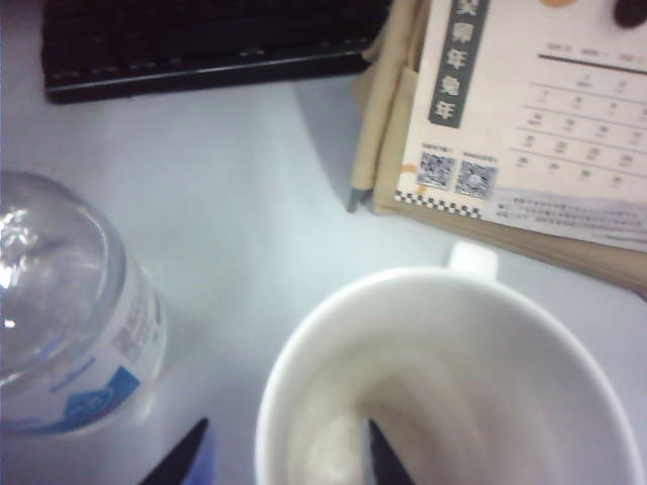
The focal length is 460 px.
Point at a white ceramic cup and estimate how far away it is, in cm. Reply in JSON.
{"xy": [483, 393], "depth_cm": 15.0}
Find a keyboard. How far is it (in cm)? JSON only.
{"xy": [106, 47], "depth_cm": 29.9}
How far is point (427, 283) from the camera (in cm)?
12.3
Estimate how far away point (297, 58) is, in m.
0.317
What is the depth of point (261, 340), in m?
0.232
